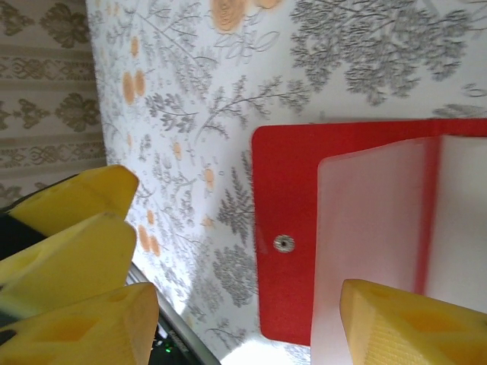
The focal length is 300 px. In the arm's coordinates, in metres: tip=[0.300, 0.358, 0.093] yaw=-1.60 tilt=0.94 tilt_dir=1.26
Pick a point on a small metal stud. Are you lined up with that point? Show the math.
Small metal stud: pixel (284, 245)
Going straight down, the gripper lands at: (333, 256)
Offset right in the image ≈ -0.024 m
Offset up in the image ≈ -0.002 m
Image right, in the arm's axes = (cos(yaw), sin(yaw)) = (cos(-1.60), sin(-1.60)) = (-0.029, -1.000)
Image up, in the arm's axes = (-sin(yaw), cos(yaw)) = (1.000, -0.029)
Move = offset right · image right + offset up · image up = -0.024 · (-0.029, -1.000) + (-0.002) · (1.000, -0.029) = (-0.001, 0.024) m
Target = tip + move = (0.300, 0.358) + (-0.001, 0.024) = (0.299, 0.382) m
Length of the move = √((-0.001)² + 0.024²) = 0.024 m
Lined up (within 0.02 m)? 0.024 ≥ 0.02, so no
